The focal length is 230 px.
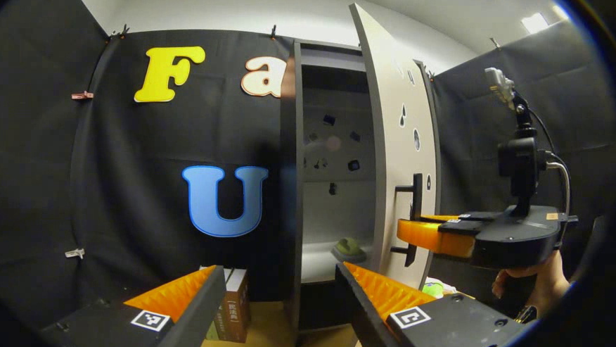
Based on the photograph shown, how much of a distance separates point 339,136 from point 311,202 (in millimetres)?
285

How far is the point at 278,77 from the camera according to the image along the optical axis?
90.6 centimetres

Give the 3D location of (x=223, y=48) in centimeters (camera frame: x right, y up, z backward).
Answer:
(-36.1, 63.3, -80.9)

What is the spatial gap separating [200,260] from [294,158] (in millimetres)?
620

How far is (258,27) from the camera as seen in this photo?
925 mm

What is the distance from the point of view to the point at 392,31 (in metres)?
1.356

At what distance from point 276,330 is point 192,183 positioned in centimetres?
66.2

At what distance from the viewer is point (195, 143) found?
2.455 feet

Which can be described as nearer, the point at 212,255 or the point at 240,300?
the point at 240,300

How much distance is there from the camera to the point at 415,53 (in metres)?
1.387

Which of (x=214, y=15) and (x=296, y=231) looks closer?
(x=296, y=231)

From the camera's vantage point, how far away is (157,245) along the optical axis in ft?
2.176

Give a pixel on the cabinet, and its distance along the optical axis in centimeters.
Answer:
(296, 200), 44.0 centimeters

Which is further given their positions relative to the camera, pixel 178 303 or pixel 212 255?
pixel 212 255

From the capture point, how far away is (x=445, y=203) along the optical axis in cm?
112.0

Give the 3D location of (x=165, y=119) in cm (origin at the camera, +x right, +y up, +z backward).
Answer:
(-53.1, 22.9, -70.0)

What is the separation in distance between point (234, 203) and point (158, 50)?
0.832 meters

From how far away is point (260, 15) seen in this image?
37.31 inches
